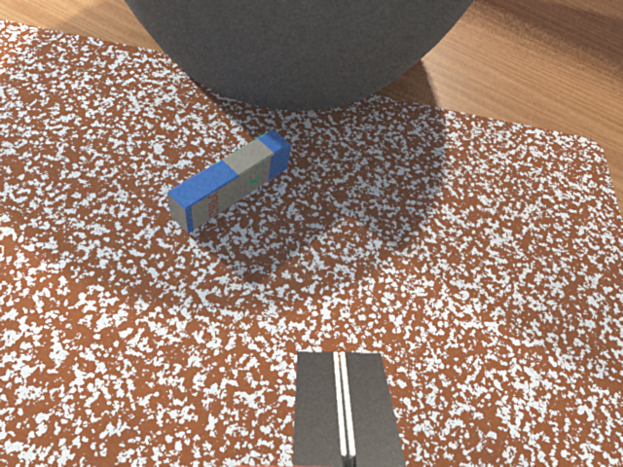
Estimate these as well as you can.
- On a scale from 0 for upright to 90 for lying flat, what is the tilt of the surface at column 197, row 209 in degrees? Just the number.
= 1
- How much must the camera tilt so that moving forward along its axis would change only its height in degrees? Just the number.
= 35
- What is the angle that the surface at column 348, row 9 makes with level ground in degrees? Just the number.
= 86
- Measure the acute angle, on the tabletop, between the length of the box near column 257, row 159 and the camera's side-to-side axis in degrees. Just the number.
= 45
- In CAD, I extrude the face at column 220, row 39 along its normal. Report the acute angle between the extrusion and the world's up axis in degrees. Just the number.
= 75
